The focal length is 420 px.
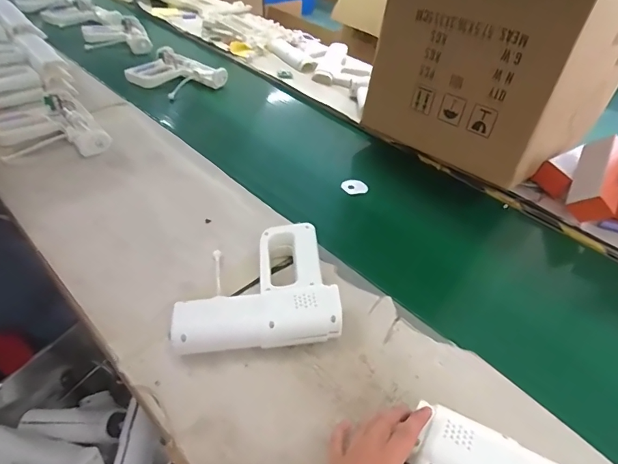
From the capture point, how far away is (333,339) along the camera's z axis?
0.56 m

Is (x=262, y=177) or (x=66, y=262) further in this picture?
(x=262, y=177)

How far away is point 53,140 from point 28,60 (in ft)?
1.33

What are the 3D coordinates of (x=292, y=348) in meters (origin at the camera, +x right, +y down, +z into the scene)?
(-0.022, 0.151, 0.544)

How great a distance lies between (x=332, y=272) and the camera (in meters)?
0.65

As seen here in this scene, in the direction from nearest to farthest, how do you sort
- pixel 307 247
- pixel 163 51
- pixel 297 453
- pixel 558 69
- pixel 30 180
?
pixel 297 453, pixel 307 247, pixel 558 69, pixel 30 180, pixel 163 51

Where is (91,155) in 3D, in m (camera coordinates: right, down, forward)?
(-0.441, -0.155, 0.849)

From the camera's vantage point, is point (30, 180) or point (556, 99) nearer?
point (556, 99)

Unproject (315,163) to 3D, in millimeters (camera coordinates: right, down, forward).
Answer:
(20, -217, 1327)

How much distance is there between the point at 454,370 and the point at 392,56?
0.64 metres

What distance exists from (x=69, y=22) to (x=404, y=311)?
1.68 meters

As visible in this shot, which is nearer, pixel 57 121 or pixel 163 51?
pixel 57 121

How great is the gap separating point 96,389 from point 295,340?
0.74 m

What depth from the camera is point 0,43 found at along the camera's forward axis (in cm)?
110.7

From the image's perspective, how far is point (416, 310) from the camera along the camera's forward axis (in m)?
0.89

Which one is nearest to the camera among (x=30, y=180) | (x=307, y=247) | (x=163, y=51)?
(x=307, y=247)

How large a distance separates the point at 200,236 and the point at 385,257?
1.238ft

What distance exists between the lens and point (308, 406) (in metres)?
0.49

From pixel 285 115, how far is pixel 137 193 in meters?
0.71

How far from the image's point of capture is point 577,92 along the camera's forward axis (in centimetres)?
78.2

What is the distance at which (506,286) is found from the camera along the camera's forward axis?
90.1 centimetres

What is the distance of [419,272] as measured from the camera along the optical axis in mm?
878

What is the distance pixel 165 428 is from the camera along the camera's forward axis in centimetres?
46.5
